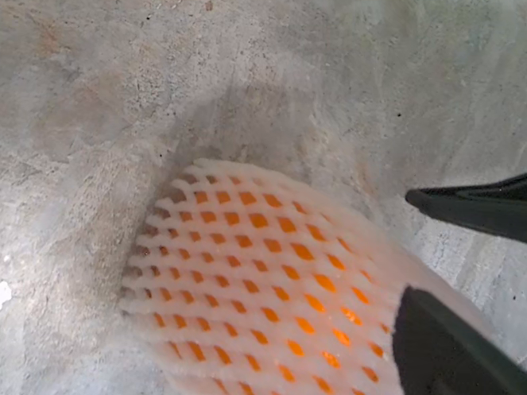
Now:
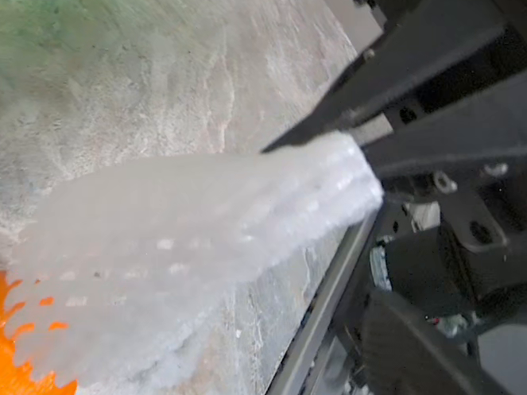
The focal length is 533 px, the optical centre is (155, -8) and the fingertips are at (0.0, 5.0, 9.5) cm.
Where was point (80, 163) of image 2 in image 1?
[395, 96]
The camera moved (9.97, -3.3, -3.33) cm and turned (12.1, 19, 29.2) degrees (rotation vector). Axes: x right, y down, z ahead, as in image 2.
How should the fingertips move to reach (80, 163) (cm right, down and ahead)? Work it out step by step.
Match in image 1: (395, 96)
Lens distortion: small
With the camera's turn undone = (395, 96) rotated by (-12.1, -19, -29.2) degrees = (261, 115)
Parallax in x = 261 - 80 = 181 px
Pixels from centre = 261 - 155 = 106 px
Depth = (focal length * move right - pixels from centre * move ahead) / parallax = (533 * 9.97 - 106 * (-3.33)) / 181 = (5314.01 - (-352.98)) / 181 = 5666.99 / 181 = 31.3 cm
Right of the camera ~ -4.4 cm
Down from the camera ~ 9.4 cm
From the fingertips = (right, down, depth) - fingertips = (-4.4, 9.4, 31.3) - (0.0, 5.0, 9.5) = (-4.4, 4.4, 21.8) cm
Between the fingers? no
